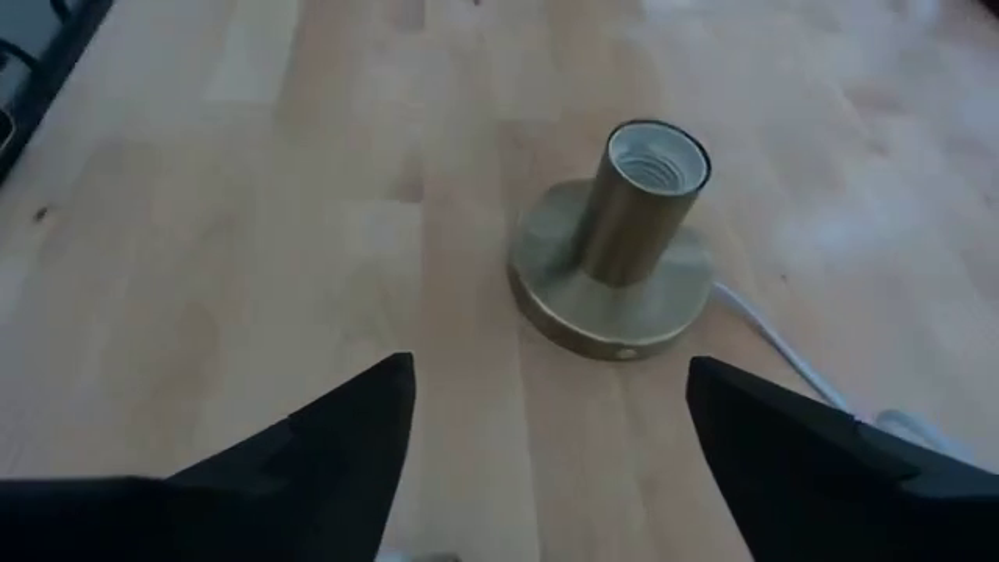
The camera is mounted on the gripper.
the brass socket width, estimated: 9.7 centimetres
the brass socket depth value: 20.8 centimetres
